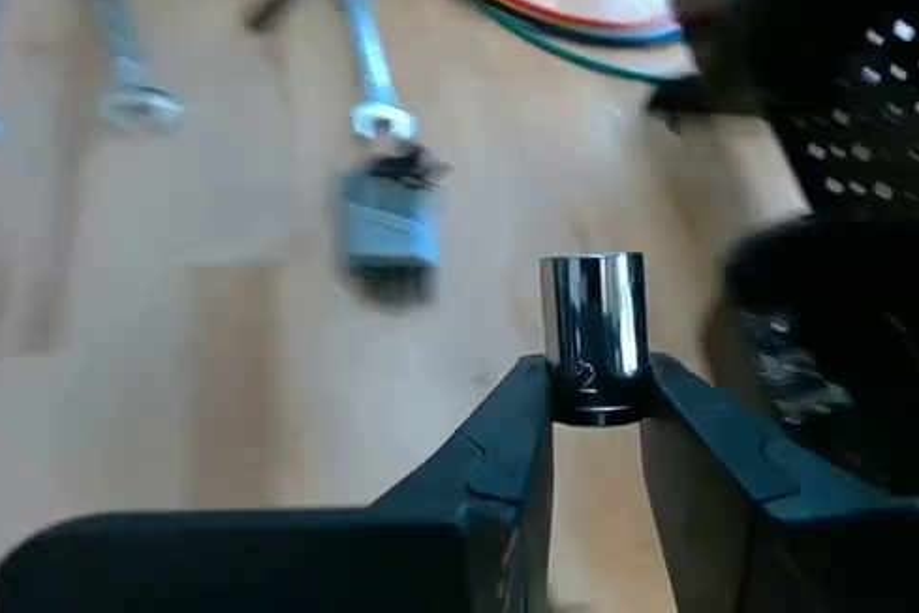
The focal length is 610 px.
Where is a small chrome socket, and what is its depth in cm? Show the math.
Position in the image: (591, 335)
Edge pixels: (591, 255), (602, 426)
Size in the image = sqrt((602 - 591)^2 + (426 - 255)^2) = 171 px
Actual size: about 2.7 cm
Depth = focal length * actual size / size in the image = 610 * 2.7 / 171 = 9.6 cm
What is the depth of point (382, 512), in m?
0.036
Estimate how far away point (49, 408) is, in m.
0.213
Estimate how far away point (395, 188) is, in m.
0.287
